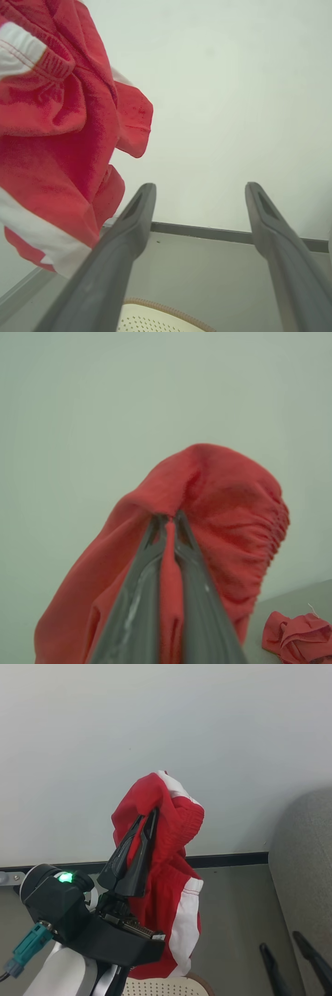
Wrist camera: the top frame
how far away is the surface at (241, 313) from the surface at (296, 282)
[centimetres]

about 66.1 centimetres

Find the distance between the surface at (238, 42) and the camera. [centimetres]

about 53.3 centimetres

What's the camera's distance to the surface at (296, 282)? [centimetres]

about 5.5 centimetres

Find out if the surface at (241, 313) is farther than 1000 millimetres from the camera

no

